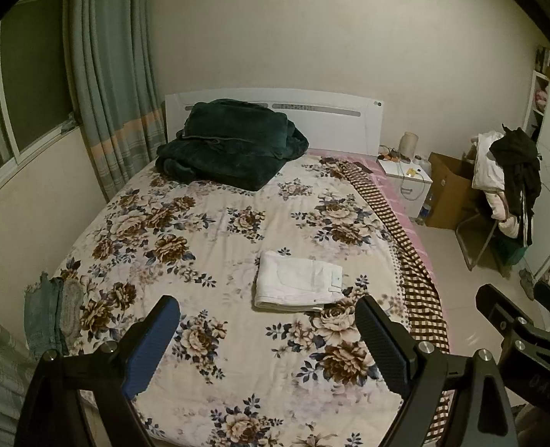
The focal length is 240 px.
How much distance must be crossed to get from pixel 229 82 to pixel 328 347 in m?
1.93

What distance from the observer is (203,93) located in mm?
1715

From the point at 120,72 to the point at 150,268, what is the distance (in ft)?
4.62

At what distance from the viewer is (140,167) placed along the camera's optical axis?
1648mm

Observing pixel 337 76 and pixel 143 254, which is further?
pixel 337 76

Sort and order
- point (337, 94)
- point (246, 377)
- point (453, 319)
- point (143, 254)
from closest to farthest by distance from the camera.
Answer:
1. point (246, 377)
2. point (143, 254)
3. point (453, 319)
4. point (337, 94)

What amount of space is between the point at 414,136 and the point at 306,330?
6.375ft

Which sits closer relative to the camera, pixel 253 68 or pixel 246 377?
pixel 246 377

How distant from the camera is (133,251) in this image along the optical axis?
92.8 centimetres

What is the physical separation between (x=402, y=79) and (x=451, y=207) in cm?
121.5

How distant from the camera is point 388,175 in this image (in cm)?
171.8

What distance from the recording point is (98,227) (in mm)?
1016

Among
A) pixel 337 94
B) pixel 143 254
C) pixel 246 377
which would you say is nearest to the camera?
pixel 246 377

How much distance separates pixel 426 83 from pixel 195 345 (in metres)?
2.41

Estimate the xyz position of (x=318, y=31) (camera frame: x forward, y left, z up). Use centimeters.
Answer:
(136.8, -35.1, 148.9)

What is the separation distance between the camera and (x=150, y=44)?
4.435 ft

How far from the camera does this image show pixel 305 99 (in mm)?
1706

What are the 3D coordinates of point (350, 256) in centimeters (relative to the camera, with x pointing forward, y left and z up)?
(95.1, -31.5, -13.7)

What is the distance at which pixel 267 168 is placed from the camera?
1.44 meters

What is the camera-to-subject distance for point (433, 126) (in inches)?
68.20

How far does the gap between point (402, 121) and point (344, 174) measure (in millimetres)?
918

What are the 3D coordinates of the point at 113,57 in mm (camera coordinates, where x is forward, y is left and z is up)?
(1022, 1065, 1138)
